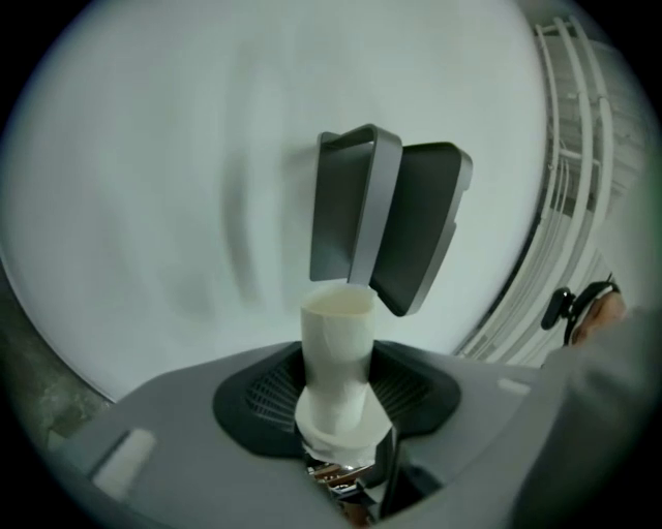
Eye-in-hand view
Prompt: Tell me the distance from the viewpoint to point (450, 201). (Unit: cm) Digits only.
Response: 9.2

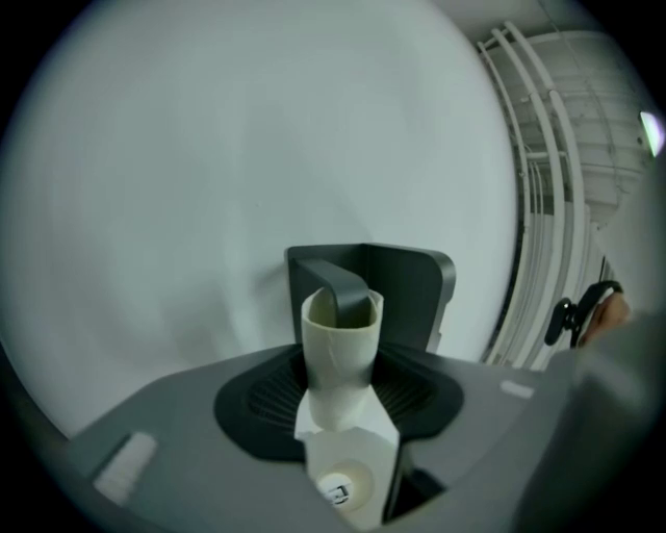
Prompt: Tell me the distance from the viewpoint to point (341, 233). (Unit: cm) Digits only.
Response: 14.4

